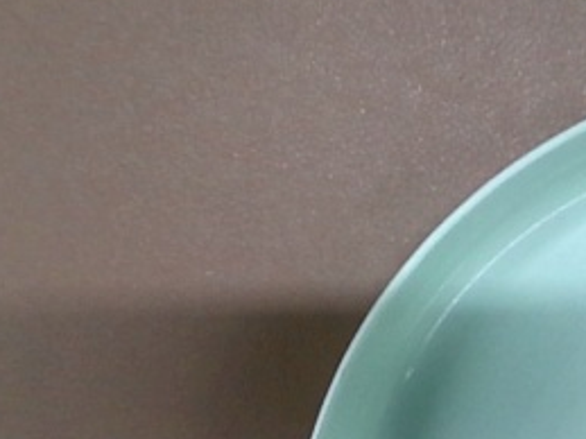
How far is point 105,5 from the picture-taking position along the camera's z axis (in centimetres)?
17.8

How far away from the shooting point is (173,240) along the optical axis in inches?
6.88

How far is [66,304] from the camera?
0.178 m

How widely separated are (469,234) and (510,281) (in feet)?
0.045

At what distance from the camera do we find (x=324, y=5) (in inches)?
6.73

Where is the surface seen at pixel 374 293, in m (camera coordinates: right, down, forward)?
(0.016, 0.014, 0.168)

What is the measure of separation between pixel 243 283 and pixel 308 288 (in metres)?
0.013

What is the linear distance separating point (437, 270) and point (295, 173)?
0.034 metres

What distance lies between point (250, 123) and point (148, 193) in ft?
0.079

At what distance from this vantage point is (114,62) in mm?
177

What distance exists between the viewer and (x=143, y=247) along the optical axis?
17.6 cm

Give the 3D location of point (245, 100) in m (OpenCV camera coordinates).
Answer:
(-0.009, -0.022, 0.173)

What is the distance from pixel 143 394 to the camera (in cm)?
17.5

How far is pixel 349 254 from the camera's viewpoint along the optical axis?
16.9 centimetres

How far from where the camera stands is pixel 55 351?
178mm

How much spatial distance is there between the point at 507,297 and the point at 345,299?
0.103 feet

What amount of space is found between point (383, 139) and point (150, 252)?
50 mm

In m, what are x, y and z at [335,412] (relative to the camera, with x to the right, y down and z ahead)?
(0.008, 0.035, 0.158)
